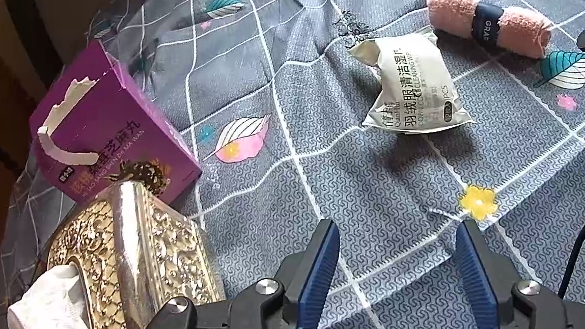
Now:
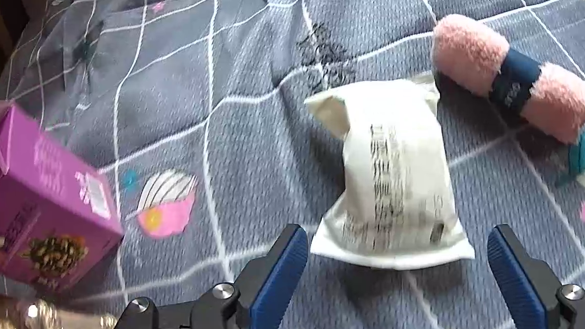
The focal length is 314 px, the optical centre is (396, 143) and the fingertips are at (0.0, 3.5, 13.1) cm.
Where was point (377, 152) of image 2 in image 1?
[399, 62]
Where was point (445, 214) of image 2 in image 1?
[451, 97]
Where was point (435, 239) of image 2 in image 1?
[448, 118]
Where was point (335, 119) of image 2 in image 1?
[369, 53]
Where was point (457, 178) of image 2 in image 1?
[459, 88]
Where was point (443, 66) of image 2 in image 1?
[437, 22]
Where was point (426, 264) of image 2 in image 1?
[444, 132]
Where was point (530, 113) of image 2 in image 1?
[503, 40]
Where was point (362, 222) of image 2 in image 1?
[395, 103]
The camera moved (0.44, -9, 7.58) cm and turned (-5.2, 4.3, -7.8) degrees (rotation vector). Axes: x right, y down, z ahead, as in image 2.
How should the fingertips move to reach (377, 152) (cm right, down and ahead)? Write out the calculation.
Match in image 1: (399, 62)
Lens distortion: small
Without the rotation = (399, 62) rotated by (5.2, -4.3, 7.8) degrees = (388, 30)
Disparity in y = 30 - 152 = -122 px
Pixels from centre = 30 - 143 = -113 px
Depth = (focal length * move down - pixels from centre * move ahead) / disparity = (314 * (-9) - (-113) * 7.58) / (-122) = (-2826 - (-856.54)) / (-122) = -1969.46 / (-122) = 16.1 cm
Right of the camera = (x - centre x) * depth / focal length = (377 - 396) * 16.1 / 314 = -1.0 cm
Down from the camera = (y - centre y) * depth / focal length = (152 - 143) * 16.1 / 314 = 0.5 cm
From the fingertips = (right, down, depth) - fingertips = (-1.0, 0.5, 16.1) - (0.0, 3.5, 13.1) = (-1.0, -3.0, 3.0) cm
Between the fingers? no
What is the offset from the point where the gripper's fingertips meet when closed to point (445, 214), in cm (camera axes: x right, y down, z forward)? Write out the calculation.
Match in image 1: (451, 97)
Lens distortion: small
Without the rotation = (451, 97) rotated by (5.2, -4.3, 7.8) degrees = (435, 75)
Disparity in y = 75 - 214 = -139 px
Pixels from centre = 75 - 143 = -68 px
Depth = (focal length * move down - pixels from centre * move ahead) / disparity = (314 * (-9) - (-68) * 7.58) / (-139) = (-2826 - (-515.44)) / (-139) = -2310.56 / (-139) = 16.6 cm
Right of the camera ~ 2.7 cm
Down from the camera ~ 3.9 cm
From the fingertips = (right, down, depth) - fingertips = (2.7, 3.9, 16.6) - (0.0, 3.5, 13.1) = (2.7, 0.4, 3.5) cm
Between the fingers? no
